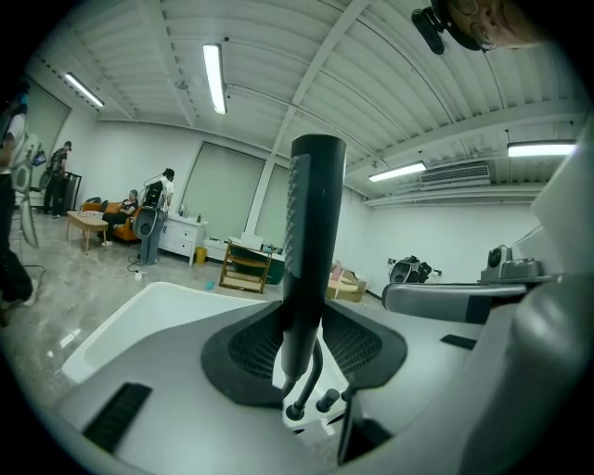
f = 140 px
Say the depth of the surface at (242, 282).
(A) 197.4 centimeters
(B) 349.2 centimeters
(A) 197.4 centimeters

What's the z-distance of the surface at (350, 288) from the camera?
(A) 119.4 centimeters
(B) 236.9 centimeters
(A) 119.4 centimeters

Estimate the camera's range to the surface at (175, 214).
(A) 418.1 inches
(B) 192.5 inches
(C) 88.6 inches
(C) 88.6 inches

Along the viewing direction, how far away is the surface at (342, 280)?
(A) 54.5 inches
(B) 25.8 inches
(A) 54.5 inches

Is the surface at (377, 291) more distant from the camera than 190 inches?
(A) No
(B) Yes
(A) No

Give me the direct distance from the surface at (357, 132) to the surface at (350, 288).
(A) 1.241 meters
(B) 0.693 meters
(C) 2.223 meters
(C) 2.223 meters

